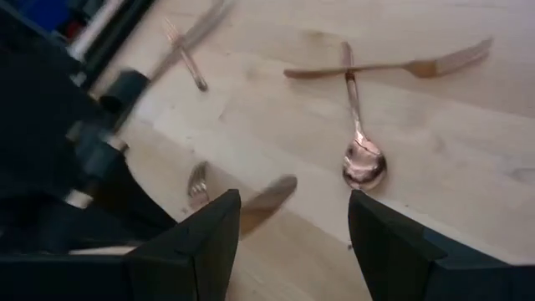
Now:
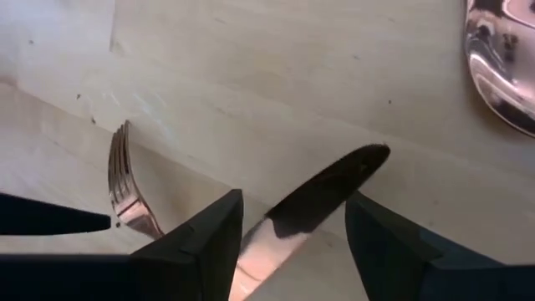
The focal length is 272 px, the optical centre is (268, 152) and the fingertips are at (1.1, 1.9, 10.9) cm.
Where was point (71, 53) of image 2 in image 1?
[194, 117]
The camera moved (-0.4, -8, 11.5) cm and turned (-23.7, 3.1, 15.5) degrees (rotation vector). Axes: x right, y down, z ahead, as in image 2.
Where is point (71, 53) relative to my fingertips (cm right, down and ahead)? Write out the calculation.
Match in image 1: (194, 117)
Lens distortion: small
Without the rotation = (194, 117) rotated by (23.7, -3.1, -15.5) degrees = (142, 17)
Parallax in x = 142 - 71 = 71 px
Pixels from centre = 142 - 268 = -126 px
Depth = (focal length * move right - pixels from centre * move ahead) / parallax = (272 * (-0.4) - (-126) * 11.5) / 71 = (-108.8 - (-1449)) / 71 = 1340.2 / 71 = 18.9 cm
Right of the camera ~ -13.8 cm
Down from the camera ~ -7.0 cm
Offset = (right, down, depth) - fingertips = (-13.8, -7.0, 18.9) - (1.1, 1.9, 10.9) = (-14.9, -8.9, 8.0) cm
Between the fingers? no
